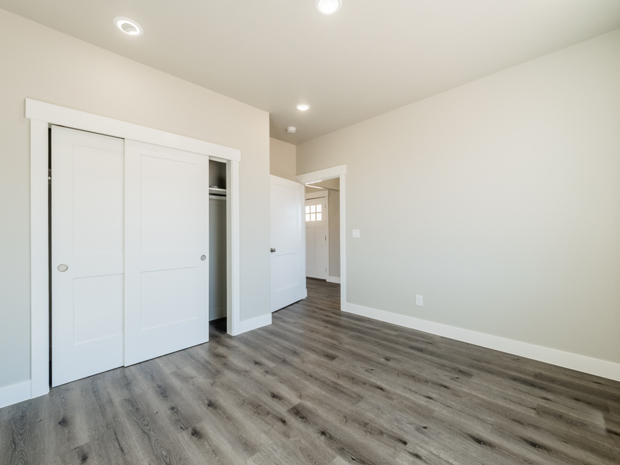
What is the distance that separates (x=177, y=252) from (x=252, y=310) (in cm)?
116

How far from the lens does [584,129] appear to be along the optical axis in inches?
87.3

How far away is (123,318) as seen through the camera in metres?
2.52

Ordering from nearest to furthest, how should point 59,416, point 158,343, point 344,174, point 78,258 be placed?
point 59,416 < point 78,258 < point 158,343 < point 344,174

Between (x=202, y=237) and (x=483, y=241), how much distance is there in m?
3.02

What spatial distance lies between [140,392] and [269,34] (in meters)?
3.00

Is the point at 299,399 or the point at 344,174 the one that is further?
the point at 344,174

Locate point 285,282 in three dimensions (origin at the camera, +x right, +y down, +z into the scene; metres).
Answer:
(-0.38, 0.81, 4.37)

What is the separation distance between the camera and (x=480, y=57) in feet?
7.94

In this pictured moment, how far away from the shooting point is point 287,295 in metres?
4.40

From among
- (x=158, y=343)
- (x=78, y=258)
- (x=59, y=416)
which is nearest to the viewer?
(x=59, y=416)

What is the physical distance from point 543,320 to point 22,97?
468 centimetres

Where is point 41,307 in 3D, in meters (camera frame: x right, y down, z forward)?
(-2.02, 0.57, 2.10)

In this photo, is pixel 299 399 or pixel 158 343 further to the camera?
pixel 158 343

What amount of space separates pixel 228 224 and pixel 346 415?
232 centimetres

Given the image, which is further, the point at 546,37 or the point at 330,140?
the point at 330,140

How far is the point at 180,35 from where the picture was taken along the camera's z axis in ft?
7.20

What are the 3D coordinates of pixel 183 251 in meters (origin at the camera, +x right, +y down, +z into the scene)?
(-1.31, 0.20, 2.85)

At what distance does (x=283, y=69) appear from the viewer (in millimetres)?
2642

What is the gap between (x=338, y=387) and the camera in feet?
6.91

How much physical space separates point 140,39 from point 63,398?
2858 millimetres

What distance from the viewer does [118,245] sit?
2.48 metres

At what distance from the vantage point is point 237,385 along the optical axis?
2.17 m
